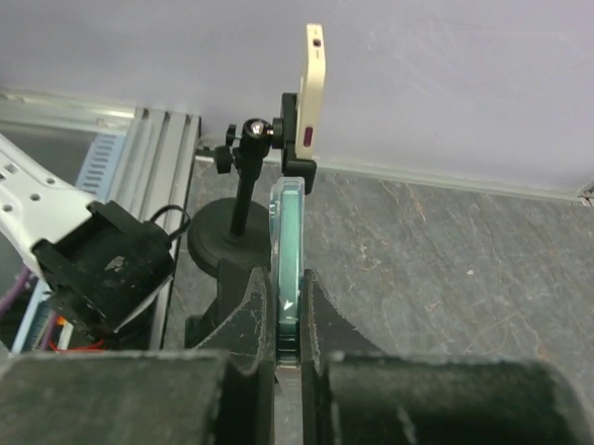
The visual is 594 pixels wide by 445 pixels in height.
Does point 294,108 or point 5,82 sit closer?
point 294,108

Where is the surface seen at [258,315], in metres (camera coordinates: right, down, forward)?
(-0.010, 0.024, 0.101)

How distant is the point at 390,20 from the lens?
0.479m

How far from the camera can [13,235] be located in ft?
0.892

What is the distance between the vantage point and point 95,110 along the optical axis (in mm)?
551

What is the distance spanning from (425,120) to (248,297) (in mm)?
558

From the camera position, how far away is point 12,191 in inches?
11.00

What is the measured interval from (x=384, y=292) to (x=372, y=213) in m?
0.120

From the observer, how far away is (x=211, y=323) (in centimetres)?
31.5

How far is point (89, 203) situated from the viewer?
29.5 centimetres

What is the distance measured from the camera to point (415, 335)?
45.2 centimetres

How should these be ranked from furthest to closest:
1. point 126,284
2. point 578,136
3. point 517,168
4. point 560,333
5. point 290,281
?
point 517,168, point 578,136, point 560,333, point 126,284, point 290,281

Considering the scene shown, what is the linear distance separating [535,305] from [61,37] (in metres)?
0.693

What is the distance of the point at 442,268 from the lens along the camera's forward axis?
1.697 ft

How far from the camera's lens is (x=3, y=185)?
0.279 metres

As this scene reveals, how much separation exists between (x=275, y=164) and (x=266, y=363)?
50.7cm

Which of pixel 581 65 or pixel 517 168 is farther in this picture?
pixel 517 168

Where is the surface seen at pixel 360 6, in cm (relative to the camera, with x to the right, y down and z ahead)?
(7.5, -25.4, 46.5)

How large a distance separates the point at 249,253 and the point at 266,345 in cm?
37.0

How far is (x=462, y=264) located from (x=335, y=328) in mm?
486

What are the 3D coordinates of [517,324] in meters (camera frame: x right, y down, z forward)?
(0.276, 0.127, 0.490)

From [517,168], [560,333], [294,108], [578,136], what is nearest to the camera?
[294,108]

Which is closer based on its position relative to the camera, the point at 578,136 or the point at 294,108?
the point at 294,108
